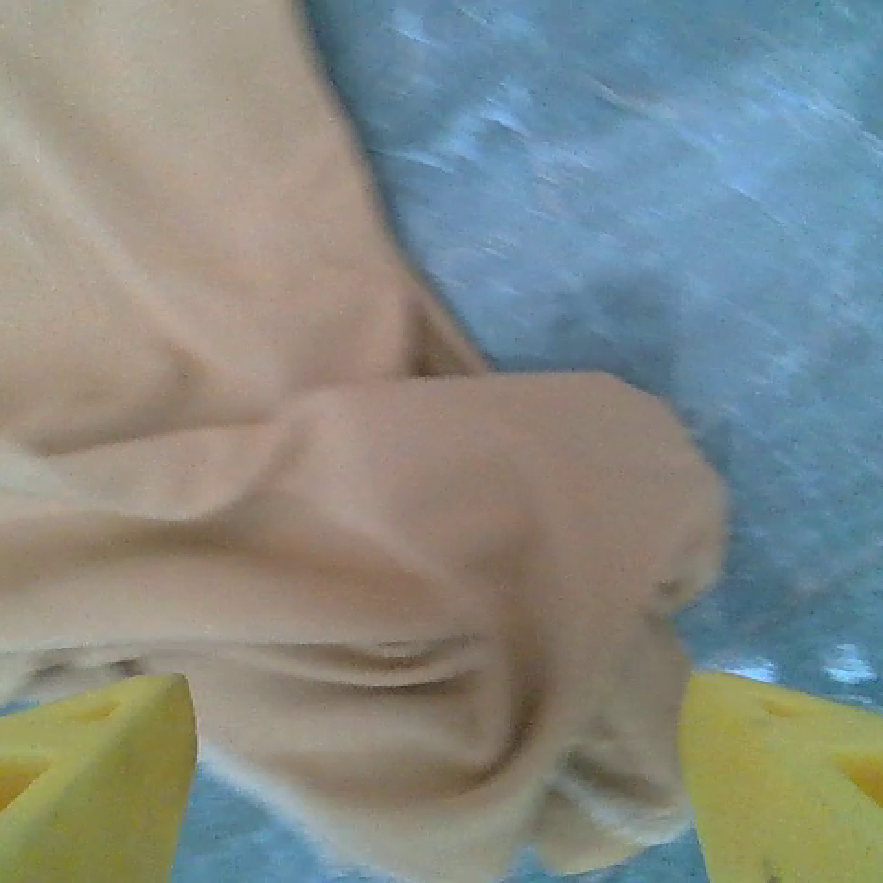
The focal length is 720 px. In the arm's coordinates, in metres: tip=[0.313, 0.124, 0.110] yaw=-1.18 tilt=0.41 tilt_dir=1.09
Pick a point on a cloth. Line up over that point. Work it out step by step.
Cloth: pixel (170, 424)
Going straight down, the gripper lands at: (527, 537)
Offset right in the picture ≈ -0.103 m
Offset up in the picture ≈ 0.023 m
Picture right, in the arm's axes = (cos(yaw), sin(yaw)) = (cos(-1.18), sin(-1.18)) = (0.381, -0.925)
Picture up, in the arm's axes = (-sin(yaw), cos(yaw)) = (0.925, 0.381)
Move = offset right × picture right + offset up × picture up = -0.103 × (0.381, -0.925) + 0.023 × (0.925, 0.381) = (-0.018, 0.104) m
Target = tip + move = (0.313, 0.124) + (-0.018, 0.104) = (0.295, 0.228) m
Distance to move = √((-0.018)² + 0.104²) = 0.106 m
Lined up before moving (within 0.02 m)? 0.106 ≥ 0.02, so no
